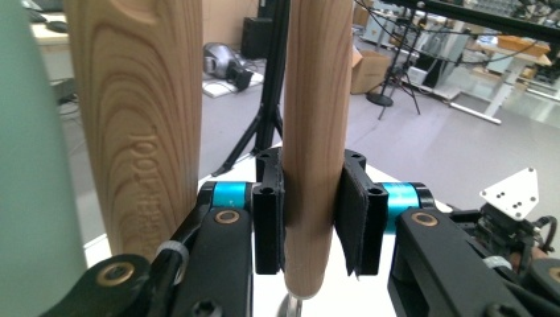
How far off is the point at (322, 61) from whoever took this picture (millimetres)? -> 72 millimetres
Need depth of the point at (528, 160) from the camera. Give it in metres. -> 2.423 metres
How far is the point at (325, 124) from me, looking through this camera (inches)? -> 3.1 inches
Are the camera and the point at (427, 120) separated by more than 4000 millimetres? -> no
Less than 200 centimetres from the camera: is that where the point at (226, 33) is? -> no
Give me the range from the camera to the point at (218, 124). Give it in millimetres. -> 1995 millimetres
